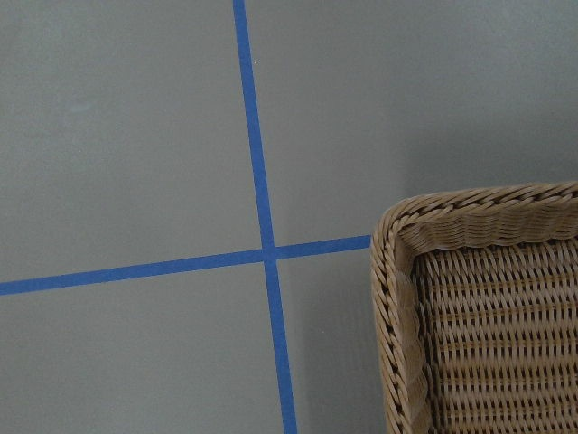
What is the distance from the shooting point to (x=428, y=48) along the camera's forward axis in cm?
35.2

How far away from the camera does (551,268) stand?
30.9 cm

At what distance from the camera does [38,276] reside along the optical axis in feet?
1.141

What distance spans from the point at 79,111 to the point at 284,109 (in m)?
0.178

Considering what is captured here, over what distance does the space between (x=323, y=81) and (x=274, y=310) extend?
0.636ft

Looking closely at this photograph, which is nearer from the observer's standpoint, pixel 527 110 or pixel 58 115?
pixel 527 110

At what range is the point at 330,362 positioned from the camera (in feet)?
1.067

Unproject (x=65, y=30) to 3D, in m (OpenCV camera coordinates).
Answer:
(-0.200, -0.169, 0.373)

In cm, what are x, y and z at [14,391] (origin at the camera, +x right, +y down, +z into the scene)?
(-22.2, 13.9, 33.7)

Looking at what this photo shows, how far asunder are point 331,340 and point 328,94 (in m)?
0.201

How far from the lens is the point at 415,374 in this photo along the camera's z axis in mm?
290

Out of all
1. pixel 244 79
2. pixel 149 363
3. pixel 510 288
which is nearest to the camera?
pixel 510 288

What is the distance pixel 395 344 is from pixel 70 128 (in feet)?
1.034

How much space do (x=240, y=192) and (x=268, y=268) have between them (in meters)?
0.067

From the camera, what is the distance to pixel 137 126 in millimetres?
358

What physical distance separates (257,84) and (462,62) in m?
0.172

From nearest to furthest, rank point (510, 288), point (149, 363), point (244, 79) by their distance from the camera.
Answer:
point (510, 288), point (149, 363), point (244, 79)

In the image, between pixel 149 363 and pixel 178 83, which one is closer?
pixel 149 363

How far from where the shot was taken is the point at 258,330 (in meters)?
0.332

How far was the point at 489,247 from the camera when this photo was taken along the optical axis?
1.041 ft

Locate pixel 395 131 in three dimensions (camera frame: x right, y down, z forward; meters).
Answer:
(0.087, -0.072, 0.345)

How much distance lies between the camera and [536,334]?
30.6 cm

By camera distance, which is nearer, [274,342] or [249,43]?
[274,342]
